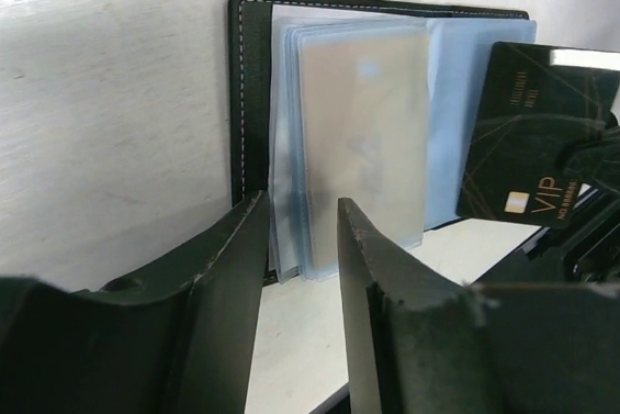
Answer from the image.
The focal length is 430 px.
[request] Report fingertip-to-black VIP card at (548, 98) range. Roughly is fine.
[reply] 5 inches
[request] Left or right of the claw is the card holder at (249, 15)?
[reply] Left
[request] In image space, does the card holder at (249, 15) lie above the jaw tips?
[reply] Yes
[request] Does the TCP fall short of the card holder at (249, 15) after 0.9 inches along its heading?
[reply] Yes
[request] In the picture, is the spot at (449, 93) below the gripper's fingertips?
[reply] No
